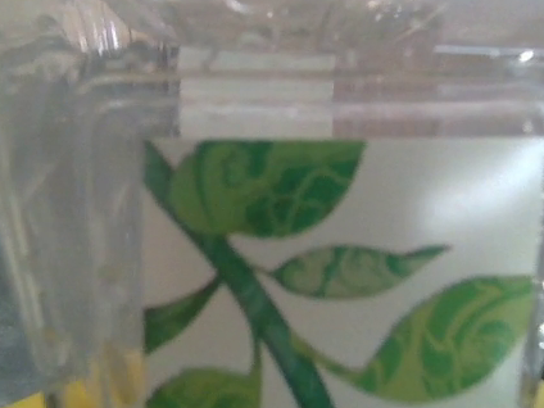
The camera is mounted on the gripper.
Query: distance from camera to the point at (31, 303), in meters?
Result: approximately 0.451 meters
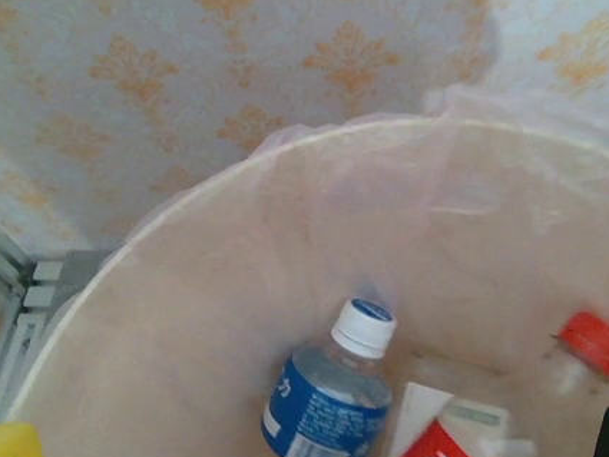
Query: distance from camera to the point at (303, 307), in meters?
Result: approximately 0.296 meters
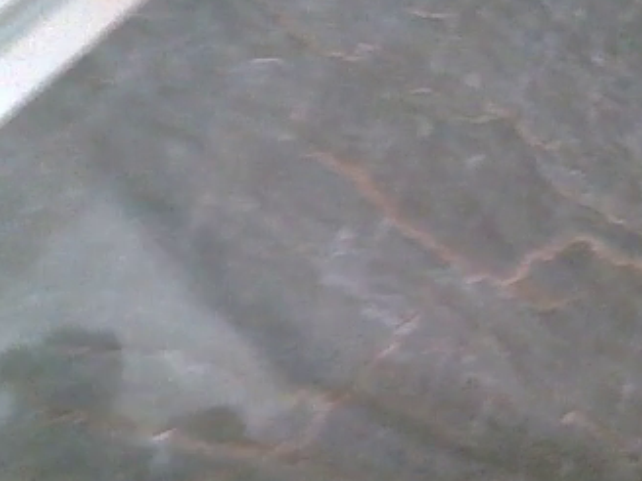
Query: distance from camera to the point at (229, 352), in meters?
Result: approximately 0.225 meters
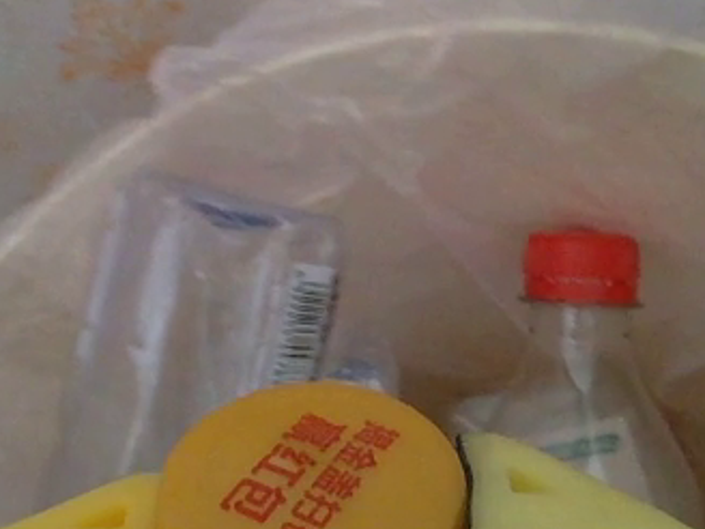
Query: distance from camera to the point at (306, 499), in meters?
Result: approximately 0.079 meters
